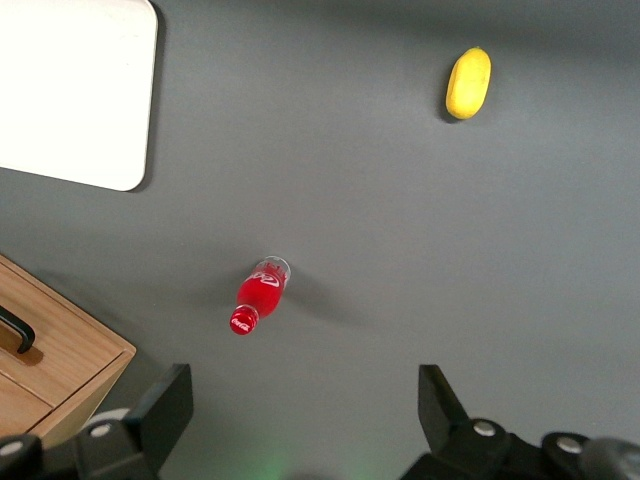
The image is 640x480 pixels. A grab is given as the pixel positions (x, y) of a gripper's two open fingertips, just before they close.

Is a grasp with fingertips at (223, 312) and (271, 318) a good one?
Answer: Yes

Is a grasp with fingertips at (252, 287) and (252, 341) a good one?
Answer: Yes

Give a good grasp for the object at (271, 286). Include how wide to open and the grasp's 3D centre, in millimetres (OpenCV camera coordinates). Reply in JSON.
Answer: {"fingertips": [[234, 299], [267, 318]], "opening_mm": 44, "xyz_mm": [-86, 80, 447]}

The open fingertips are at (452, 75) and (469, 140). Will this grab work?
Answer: No

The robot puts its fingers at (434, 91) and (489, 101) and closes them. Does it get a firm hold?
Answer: Yes

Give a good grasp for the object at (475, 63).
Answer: [[441, 79], [488, 91]]

